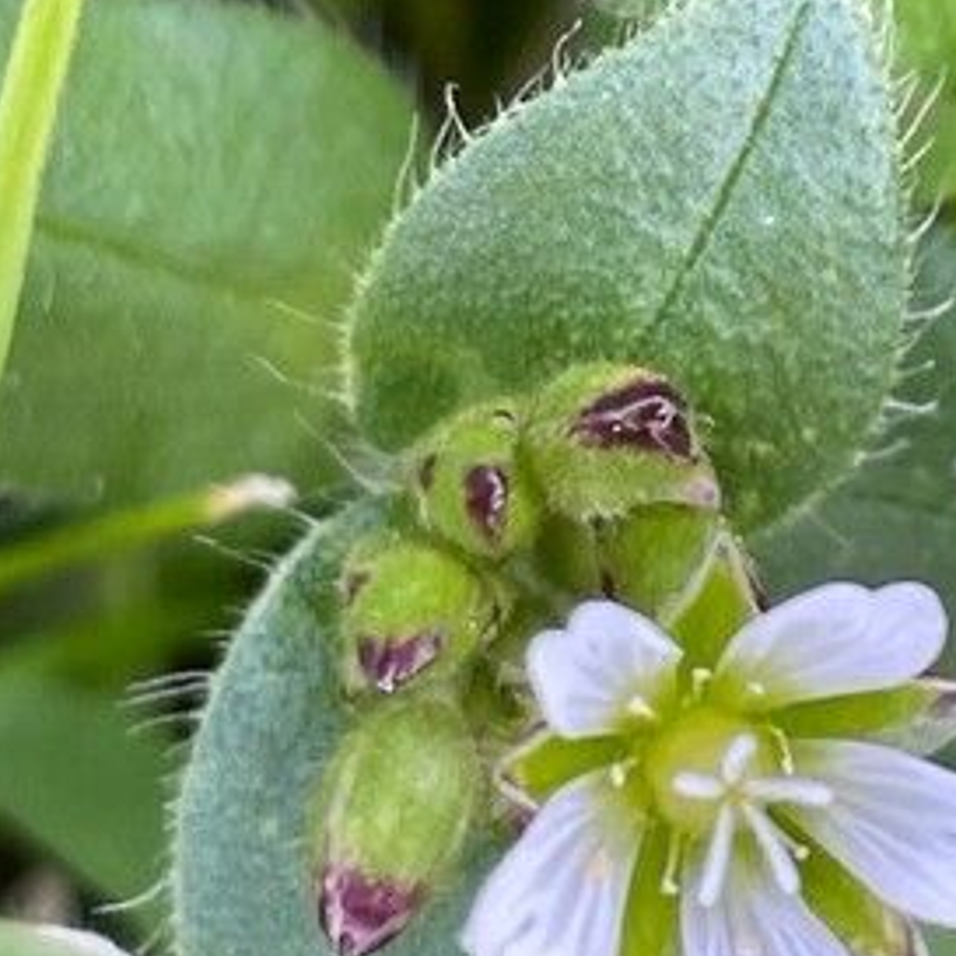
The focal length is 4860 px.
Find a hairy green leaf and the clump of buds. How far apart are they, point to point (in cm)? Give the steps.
Hairy green leaf: pixel (670, 239), depth ≈ 7.8 cm
Clump of buds: pixel (485, 604), depth ≈ 7.7 cm
Offset across the image ≈ 0.6 cm
Depth offset = 7.8 - 7.7 = 0.1 cm
Distance = √(offset across the image² + depth offset²) = √(0.6² + 0.1²) = 0.6 cm
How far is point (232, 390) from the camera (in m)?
0.08
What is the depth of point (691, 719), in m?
0.08
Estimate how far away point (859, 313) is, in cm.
7.8
